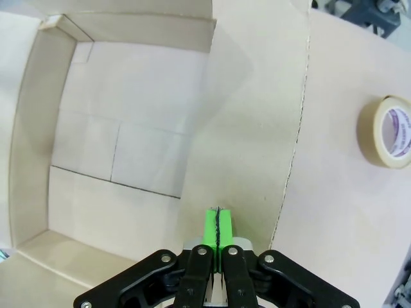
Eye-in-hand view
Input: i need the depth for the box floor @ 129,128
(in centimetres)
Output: 33.4 centimetres
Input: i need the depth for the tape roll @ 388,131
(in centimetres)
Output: 31.6 centimetres
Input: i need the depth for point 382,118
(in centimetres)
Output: 27.0 centimetres
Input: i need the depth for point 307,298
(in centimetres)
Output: 7.3 centimetres
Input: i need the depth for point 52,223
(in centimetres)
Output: 35.3 centimetres
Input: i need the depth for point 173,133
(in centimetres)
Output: 33.2 centimetres
